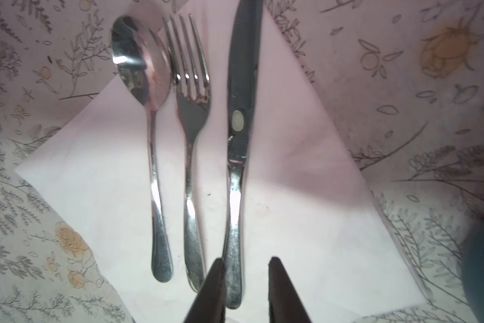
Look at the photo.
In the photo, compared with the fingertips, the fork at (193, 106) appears higher.
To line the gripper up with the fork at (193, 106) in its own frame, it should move 1.2 inches left and 1.7 inches up.
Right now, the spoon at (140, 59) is 4.2 inches from the gripper tips.
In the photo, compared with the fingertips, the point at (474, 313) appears lower.
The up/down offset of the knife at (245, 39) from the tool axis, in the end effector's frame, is 3.1 inches up.
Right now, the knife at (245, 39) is 4.0 inches from the gripper tips.
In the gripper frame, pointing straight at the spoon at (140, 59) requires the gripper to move up.
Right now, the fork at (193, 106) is 3.4 inches from the gripper tips.
